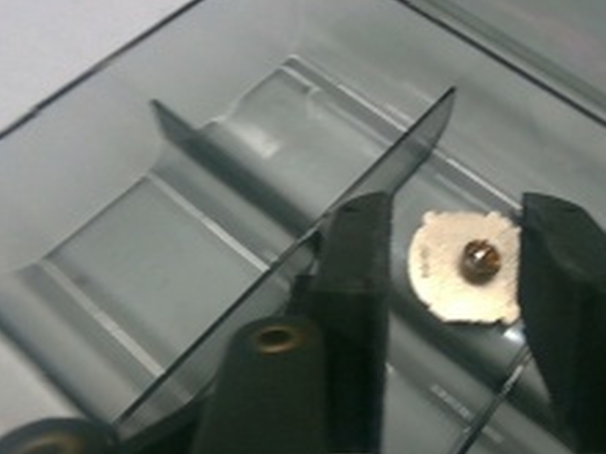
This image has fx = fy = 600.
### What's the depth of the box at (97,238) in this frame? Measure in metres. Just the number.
0.182

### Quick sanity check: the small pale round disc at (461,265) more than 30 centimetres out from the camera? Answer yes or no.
No.

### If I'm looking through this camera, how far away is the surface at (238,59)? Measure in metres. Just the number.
0.190

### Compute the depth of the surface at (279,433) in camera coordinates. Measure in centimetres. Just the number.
5.8

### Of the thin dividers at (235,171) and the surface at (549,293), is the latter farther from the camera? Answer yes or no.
No.

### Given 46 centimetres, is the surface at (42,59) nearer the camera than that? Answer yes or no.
Yes.

